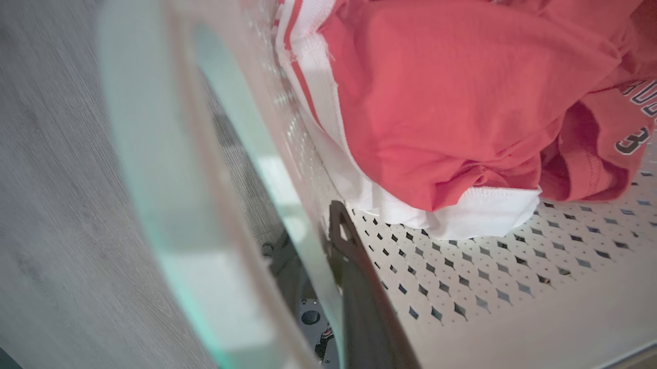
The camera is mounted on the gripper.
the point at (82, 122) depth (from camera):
38.3 cm
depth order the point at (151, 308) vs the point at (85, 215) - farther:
the point at (151, 308)
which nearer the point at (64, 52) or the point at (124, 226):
the point at (64, 52)
